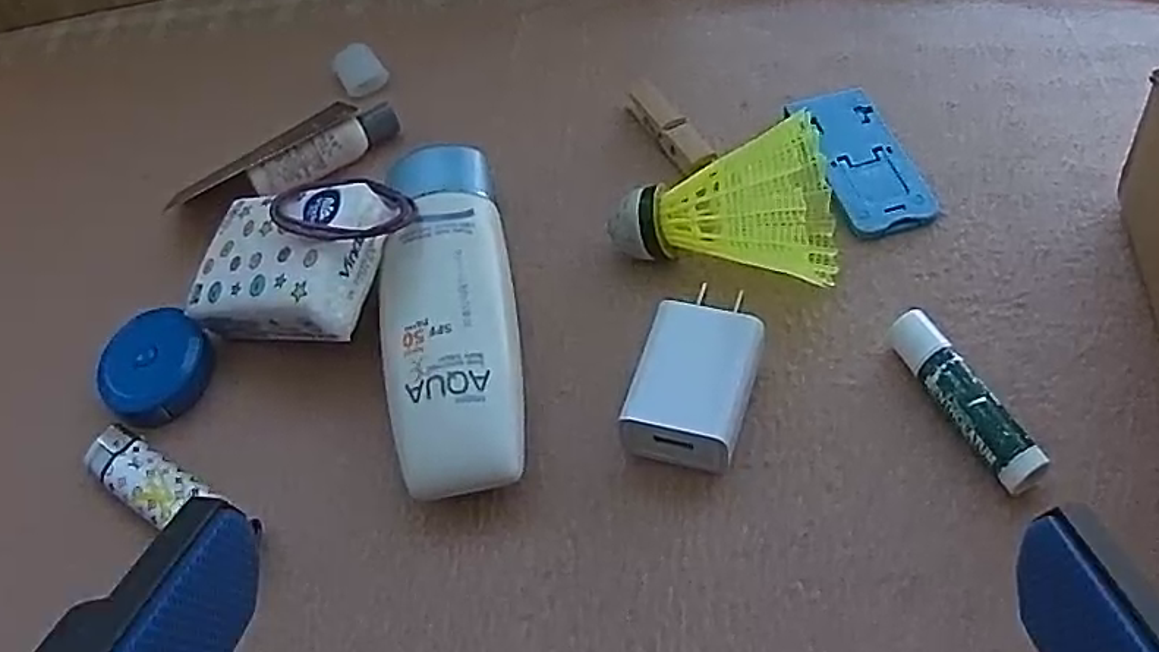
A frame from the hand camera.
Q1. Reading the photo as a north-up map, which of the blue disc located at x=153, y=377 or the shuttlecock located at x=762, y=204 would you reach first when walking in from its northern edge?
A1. the shuttlecock

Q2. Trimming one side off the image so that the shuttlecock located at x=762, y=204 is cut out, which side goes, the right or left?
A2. right

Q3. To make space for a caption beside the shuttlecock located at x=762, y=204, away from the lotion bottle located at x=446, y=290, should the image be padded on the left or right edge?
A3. right

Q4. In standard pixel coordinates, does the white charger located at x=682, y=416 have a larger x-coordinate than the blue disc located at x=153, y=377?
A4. yes

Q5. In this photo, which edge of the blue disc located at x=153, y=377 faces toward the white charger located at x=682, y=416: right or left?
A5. right

